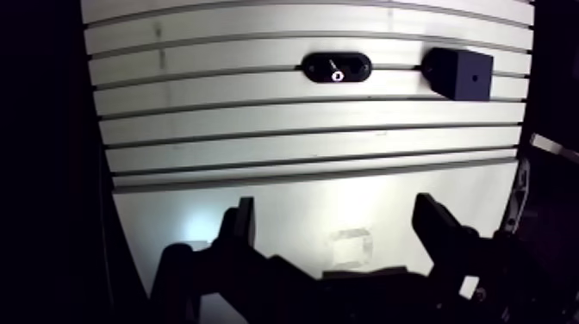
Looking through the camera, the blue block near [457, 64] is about 41.7 cm away.
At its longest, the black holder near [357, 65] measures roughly 11.6 cm.
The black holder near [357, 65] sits 46.1 cm from the camera.
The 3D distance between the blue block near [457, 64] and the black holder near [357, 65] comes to 15.1 cm.
